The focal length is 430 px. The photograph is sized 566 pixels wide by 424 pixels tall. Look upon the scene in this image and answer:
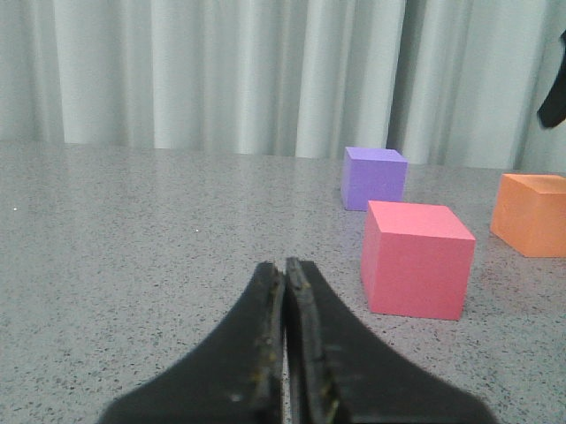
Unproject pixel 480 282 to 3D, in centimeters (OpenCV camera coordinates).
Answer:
(15.7, 7.2, 34.9)

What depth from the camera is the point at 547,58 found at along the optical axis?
693 mm

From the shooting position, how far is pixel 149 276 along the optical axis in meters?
0.327

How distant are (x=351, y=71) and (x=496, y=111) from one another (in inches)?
9.49

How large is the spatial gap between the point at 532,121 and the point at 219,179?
538mm

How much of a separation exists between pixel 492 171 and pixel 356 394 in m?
0.712

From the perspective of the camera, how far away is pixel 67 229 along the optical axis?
0.400m

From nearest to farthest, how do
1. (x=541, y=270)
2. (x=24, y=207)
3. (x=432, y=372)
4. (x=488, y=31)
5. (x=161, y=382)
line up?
1. (x=161, y=382)
2. (x=432, y=372)
3. (x=541, y=270)
4. (x=24, y=207)
5. (x=488, y=31)

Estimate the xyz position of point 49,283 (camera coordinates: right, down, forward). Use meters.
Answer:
(-0.168, 0.065, 0.312)

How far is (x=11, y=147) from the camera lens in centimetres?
66.0

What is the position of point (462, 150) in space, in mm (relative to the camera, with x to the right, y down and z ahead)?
(303, -71, 741)

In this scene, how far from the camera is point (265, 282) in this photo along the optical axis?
4.20 inches

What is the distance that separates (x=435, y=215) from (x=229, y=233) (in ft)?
0.617

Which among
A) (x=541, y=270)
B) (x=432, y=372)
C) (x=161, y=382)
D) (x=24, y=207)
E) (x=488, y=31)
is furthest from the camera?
(x=488, y=31)

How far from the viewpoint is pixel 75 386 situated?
22.2 cm

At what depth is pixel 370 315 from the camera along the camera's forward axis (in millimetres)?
296

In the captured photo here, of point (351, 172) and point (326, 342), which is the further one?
point (351, 172)

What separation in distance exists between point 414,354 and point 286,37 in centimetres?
56.9

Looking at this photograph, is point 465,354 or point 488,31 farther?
point 488,31

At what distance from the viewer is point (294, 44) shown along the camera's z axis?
0.703 metres

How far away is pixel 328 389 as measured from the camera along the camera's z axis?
6.6 cm

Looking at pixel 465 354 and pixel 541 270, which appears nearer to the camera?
pixel 465 354

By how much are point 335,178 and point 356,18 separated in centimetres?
26.5
